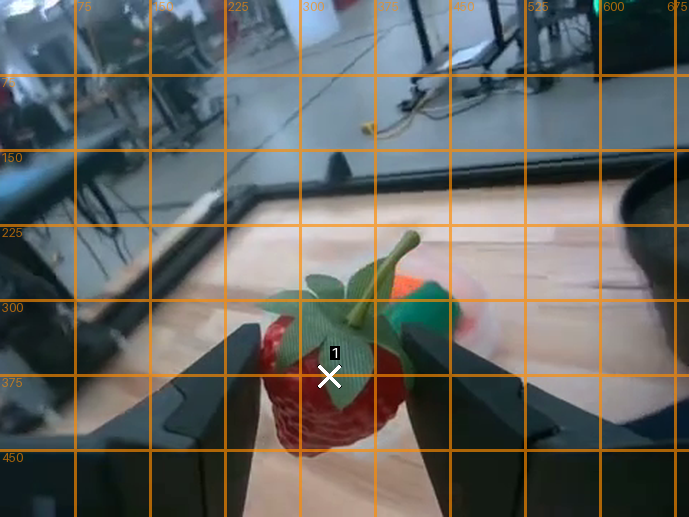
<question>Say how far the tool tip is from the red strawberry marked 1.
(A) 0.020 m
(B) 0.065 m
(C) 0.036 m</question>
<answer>A</answer>
